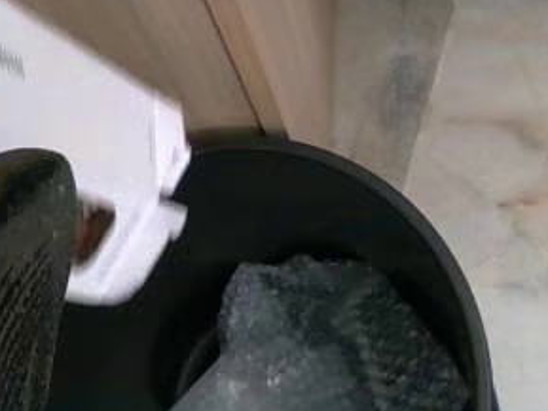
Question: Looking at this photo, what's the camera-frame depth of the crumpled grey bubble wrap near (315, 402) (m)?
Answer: Approximately 0.594 m

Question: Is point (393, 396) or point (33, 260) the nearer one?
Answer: Point (33, 260)

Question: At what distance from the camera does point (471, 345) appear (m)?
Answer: Approximately 0.425 m

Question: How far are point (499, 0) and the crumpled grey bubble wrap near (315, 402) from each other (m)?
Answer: Approximately 0.490 m

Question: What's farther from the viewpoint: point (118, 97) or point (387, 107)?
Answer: Point (387, 107)

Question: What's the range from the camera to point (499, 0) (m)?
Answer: Approximately 0.827 m

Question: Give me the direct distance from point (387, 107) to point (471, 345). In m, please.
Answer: Approximately 0.419 m

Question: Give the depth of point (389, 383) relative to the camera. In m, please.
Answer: Approximately 0.550 m

